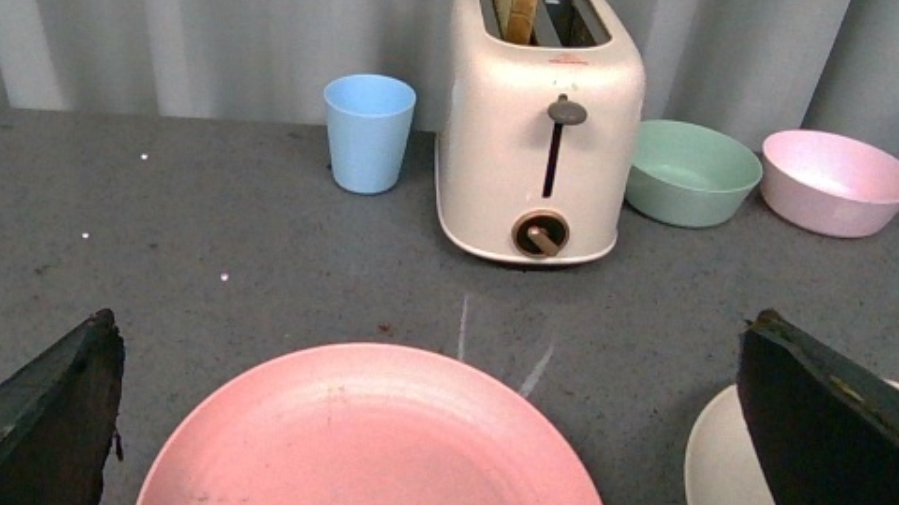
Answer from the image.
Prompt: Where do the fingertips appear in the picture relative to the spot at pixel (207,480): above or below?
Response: above

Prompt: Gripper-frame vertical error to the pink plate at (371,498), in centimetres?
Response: 27.5 centimetres down

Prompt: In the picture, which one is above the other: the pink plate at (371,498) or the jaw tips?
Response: the jaw tips

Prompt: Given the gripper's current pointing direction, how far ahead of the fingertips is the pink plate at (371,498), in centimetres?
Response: about 18.1 centimetres

